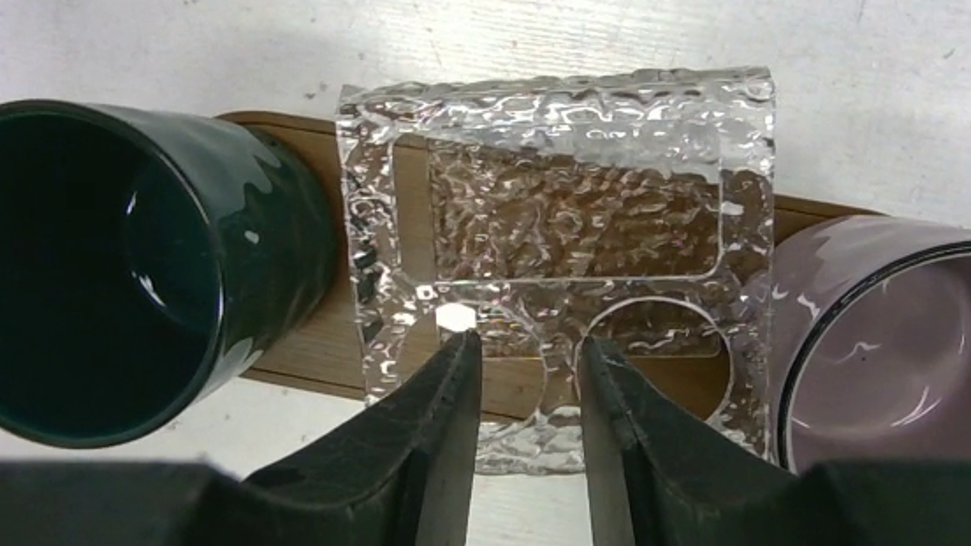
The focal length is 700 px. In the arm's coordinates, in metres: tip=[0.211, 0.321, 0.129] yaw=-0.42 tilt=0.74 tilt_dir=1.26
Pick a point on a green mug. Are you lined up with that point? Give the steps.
Green mug: pixel (160, 243)
Where the gripper would land if it went straight down: (536, 331)
Gap right in the image ≈ -0.145 m
Gap up in the image ≈ 0.012 m
Image right, in the arm's axes = (cos(yaw), sin(yaw)) = (cos(-0.42), sin(-0.42)) = (0.913, -0.408)
Image up, in the arm's axes = (-sin(yaw), cos(yaw)) = (0.408, 0.913)
Move = gap right × image right + gap up × image up = -0.145 × (0.913, -0.408) + 0.012 × (0.408, 0.913) = (-0.127, 0.070) m
Goal = tip + move = (0.211, 0.321) + (-0.127, 0.070) = (0.084, 0.391) m
Length of the move = √((-0.127)² + 0.070²) = 0.145 m
Lined up (within 0.02 m)? 0.145 ≥ 0.02, so no
